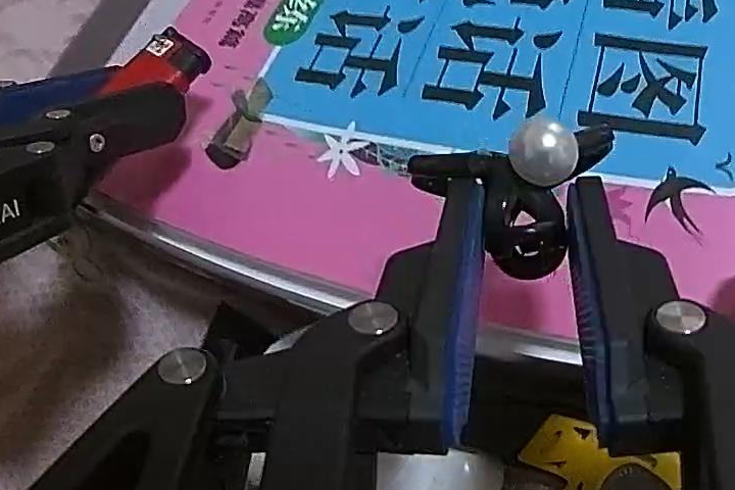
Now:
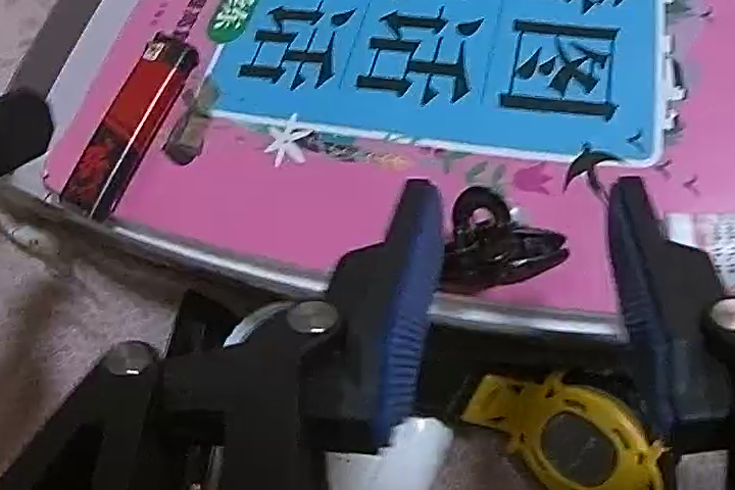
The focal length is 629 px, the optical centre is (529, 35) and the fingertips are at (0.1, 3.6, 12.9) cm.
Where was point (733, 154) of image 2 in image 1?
out of view
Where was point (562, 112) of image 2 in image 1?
[646, 134]
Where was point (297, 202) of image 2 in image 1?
[348, 216]
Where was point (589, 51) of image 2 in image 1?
[675, 69]
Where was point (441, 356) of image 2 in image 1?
[491, 389]
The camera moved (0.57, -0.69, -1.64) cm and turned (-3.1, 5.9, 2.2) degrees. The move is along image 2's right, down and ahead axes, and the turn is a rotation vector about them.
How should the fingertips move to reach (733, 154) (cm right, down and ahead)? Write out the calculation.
Match in image 1: out of view, so can't triangulate
Depth by eye: about 18.8 cm
Right of the camera: about 6.4 cm
Down from the camera: about 3.8 cm
Offset = (right, down, depth) - fingertips = (6.4, 3.8, 18.8) - (0.1, 3.6, 12.9) = (6.3, 0.2, 5.9) cm
Is that point where the fingertips would close? no
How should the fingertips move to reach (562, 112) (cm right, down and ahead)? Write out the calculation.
Match in image 1: (646, 134)
Lens distortion: too large to triangulate
Depth by eye: about 20.2 cm
Right of the camera = (x - centre x) * depth / focal length = (562 - 529) * 20.2 / 629 = 1.1 cm
Down from the camera = (y - centre y) * depth / focal length = (112 - 35) * 20.2 / 629 = 2.5 cm
Offset = (right, down, depth) - fingertips = (1.1, 2.5, 20.2) - (0.1, 3.6, 12.9) = (1.0, -1.1, 7.3) cm
Is that point where the fingertips would close? no
